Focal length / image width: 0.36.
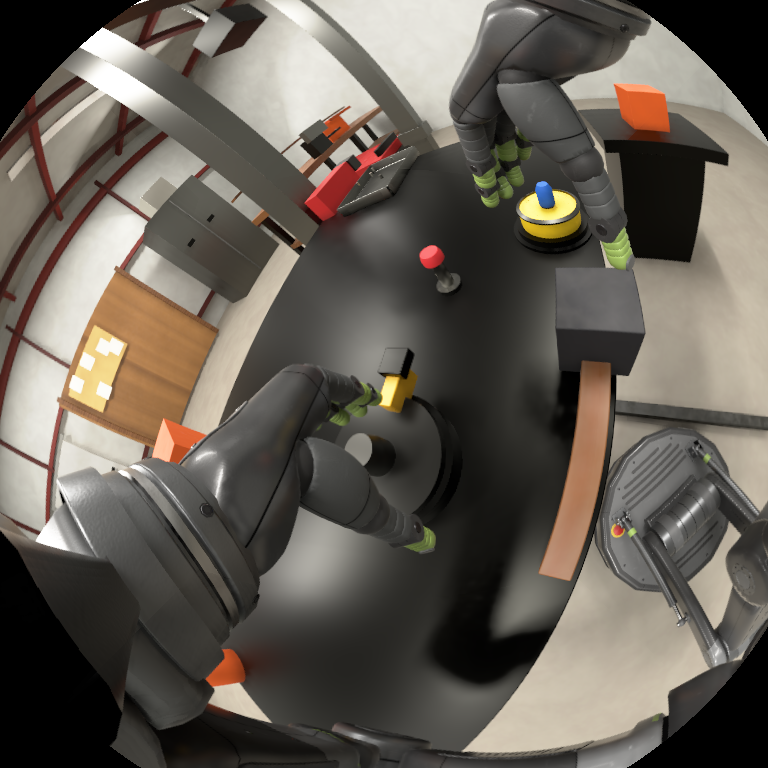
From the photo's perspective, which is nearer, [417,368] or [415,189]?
[417,368]

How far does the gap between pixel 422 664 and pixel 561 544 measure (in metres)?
0.23

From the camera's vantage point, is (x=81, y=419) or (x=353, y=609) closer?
(x=353, y=609)

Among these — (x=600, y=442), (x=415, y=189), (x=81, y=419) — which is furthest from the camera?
(x=81, y=419)

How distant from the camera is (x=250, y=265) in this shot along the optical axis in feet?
14.05

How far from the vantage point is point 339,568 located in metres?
0.34

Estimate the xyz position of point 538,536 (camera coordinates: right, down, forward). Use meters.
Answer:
(0.162, 0.160, 0.225)

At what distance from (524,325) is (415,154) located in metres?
0.93

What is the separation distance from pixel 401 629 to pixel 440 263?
0.51 meters

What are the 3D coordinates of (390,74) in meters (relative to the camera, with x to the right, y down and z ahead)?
(0.104, -4.967, 2.344)

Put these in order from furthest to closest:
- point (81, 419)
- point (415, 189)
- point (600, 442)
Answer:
point (81, 419) → point (415, 189) → point (600, 442)

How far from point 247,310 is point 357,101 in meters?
4.28

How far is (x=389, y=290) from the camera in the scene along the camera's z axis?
52.7 cm

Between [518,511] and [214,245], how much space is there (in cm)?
524.3

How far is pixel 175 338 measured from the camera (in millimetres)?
3858

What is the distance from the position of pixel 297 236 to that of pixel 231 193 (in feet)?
19.69

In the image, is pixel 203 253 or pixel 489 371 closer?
pixel 489 371

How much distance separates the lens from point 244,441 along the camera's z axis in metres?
0.08

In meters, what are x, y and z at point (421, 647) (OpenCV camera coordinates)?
(0.046, 0.326, 0.225)

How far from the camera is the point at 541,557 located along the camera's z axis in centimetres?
21.2

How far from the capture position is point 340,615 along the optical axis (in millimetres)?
301

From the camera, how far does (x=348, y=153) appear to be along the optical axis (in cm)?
419.8

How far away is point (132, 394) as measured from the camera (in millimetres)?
3286
